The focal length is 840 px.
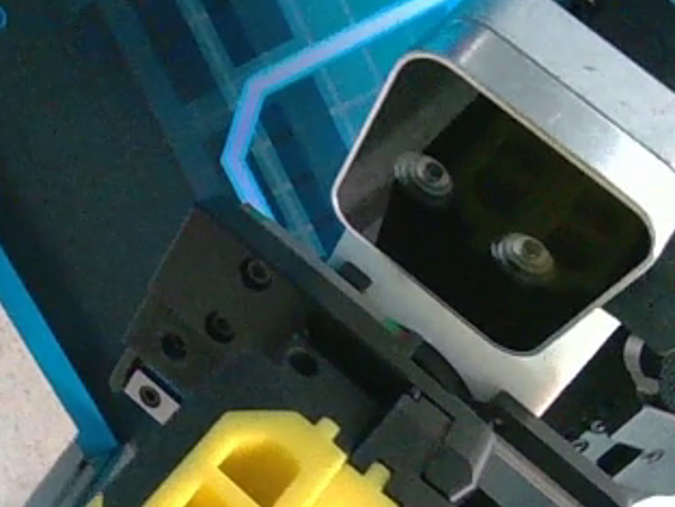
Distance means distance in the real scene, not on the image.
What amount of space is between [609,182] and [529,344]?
0.120 ft

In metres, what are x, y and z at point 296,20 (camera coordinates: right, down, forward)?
(-0.032, -0.176, 0.648)

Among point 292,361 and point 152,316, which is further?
point 152,316

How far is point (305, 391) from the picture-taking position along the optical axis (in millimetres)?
142

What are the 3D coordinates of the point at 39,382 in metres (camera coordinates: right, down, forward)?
(-0.240, 0.105, 0.662)

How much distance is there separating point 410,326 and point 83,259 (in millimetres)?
588

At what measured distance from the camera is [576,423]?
9.52 inches

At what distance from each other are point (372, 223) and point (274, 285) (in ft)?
0.086

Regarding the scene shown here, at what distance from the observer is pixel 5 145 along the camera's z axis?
2.260 ft

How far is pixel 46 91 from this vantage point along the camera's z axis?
67.5cm

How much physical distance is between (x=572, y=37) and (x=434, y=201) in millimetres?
29

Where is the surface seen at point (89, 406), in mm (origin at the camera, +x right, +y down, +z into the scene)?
(-221, 136, 731)

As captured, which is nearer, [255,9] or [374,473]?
[374,473]

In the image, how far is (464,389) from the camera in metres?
0.169

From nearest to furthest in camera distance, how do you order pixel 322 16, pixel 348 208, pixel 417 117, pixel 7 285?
pixel 417 117
pixel 348 208
pixel 322 16
pixel 7 285

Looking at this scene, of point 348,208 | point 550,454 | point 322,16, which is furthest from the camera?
point 322,16

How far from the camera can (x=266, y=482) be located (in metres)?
0.133

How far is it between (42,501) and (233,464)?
0.531 meters

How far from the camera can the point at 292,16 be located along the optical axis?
64.8cm

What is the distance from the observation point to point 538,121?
4.19 inches

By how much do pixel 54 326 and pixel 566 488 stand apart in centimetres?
63.8

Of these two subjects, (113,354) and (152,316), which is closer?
(152,316)

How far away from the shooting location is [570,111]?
0.108 m
